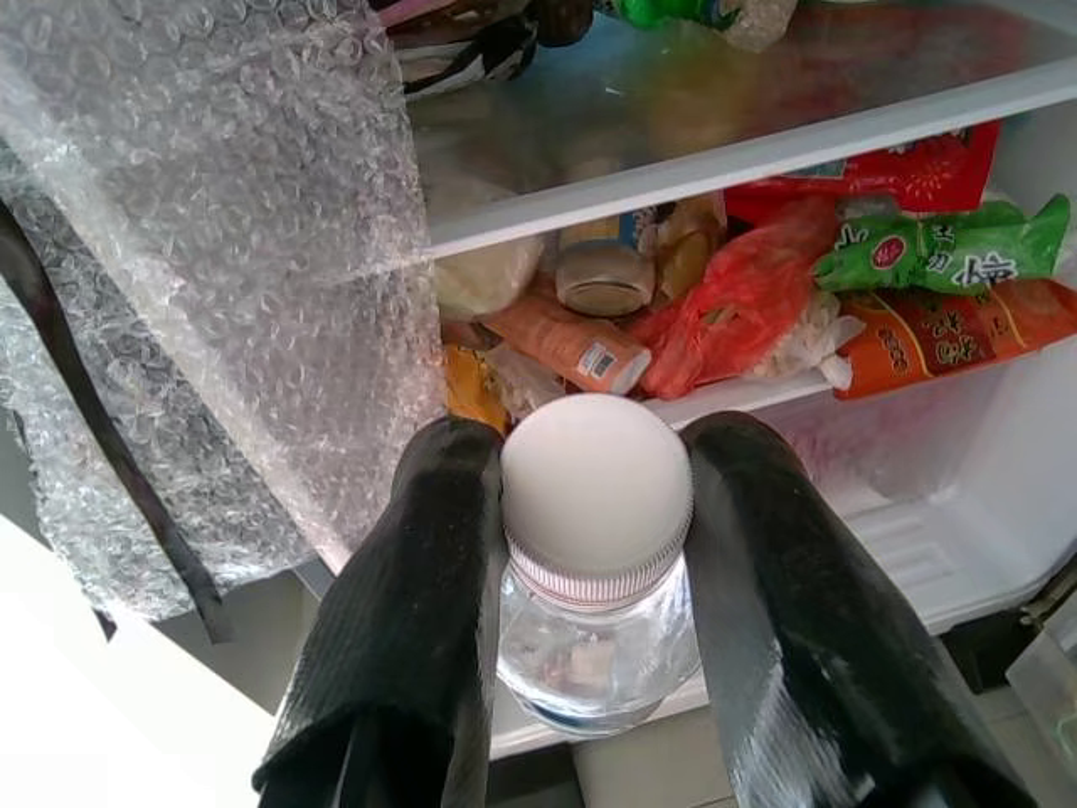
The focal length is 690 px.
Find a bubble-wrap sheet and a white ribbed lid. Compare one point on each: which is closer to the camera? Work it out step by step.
Bubble-wrap sheet: at (219, 143), depth ≈ 22.8 cm
White ribbed lid: at (596, 472), depth ≈ 9.1 cm
Comparison: 9.1 < 22.8
Answer: white ribbed lid
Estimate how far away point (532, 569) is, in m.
0.088
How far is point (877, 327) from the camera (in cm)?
52.2
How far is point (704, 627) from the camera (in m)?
0.088
